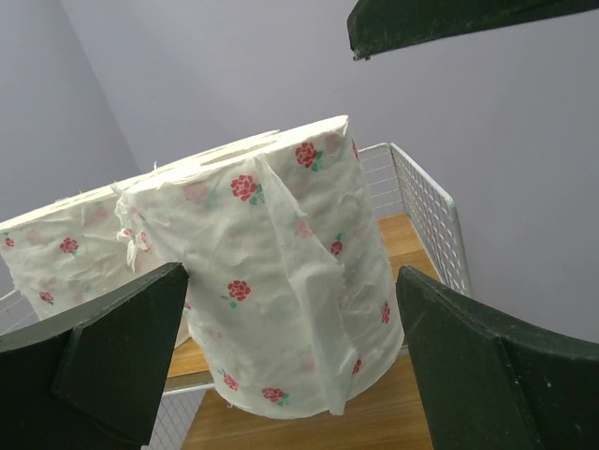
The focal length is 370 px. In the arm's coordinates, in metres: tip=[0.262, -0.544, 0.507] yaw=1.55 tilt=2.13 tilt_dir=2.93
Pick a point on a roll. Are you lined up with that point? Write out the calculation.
Roll: pixel (294, 321)
Where the gripper would land if lowered vertically: (286, 275)
Gap right in the image ≈ -0.001 m
Gap up in the image ≈ -0.008 m
Image right, in the arm's axes = (cos(yaw), sin(yaw)) = (cos(1.55), sin(1.55)) = (0.021, 1.000)
Image up, in the arm's axes = (-sin(yaw), cos(yaw)) = (-1.000, 0.021)
Move = gap right · image right + gap up · image up = -0.001 · (0.021, 1.000) + (-0.008) · (-1.000, 0.021) = (0.008, -0.001) m
Target = tip + move = (0.262, -0.544) + (0.008, -0.001) = (0.270, -0.545) m
Length of the move = √(0.008² + (-0.001)²) = 0.008 m
Lined up (within 0.02 m)? 0.008 < 0.02, so yes
